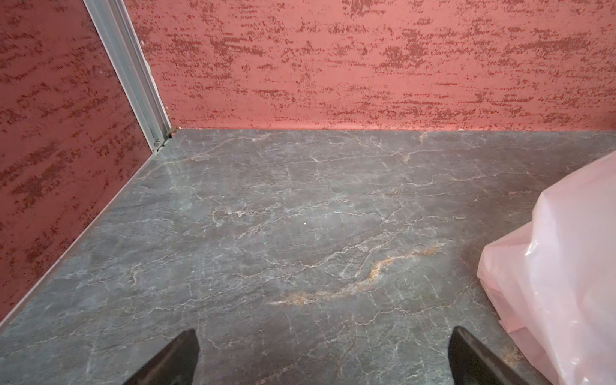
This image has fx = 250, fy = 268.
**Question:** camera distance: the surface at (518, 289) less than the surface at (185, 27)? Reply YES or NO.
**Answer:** YES

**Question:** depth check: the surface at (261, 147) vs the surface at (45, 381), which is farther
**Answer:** surface at (261, 147)

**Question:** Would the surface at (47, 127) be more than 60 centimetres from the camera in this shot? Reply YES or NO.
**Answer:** NO

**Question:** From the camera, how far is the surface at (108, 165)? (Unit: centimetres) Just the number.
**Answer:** 40.0

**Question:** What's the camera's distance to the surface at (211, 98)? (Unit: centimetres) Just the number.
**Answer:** 46.5

